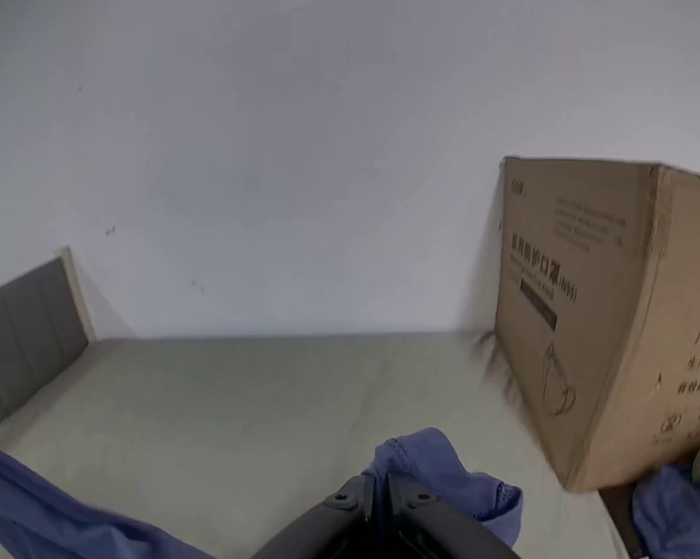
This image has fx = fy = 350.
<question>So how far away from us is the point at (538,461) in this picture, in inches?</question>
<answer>19.0 in</answer>
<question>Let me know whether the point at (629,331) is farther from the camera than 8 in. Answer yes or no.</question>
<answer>yes</answer>
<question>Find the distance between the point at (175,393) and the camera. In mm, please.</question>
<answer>784 mm</answer>
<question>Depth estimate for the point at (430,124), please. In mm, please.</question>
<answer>835 mm</answer>
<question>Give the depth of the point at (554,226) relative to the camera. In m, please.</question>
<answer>0.543 m</answer>
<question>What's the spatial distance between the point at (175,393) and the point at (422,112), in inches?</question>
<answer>37.2 in</answer>
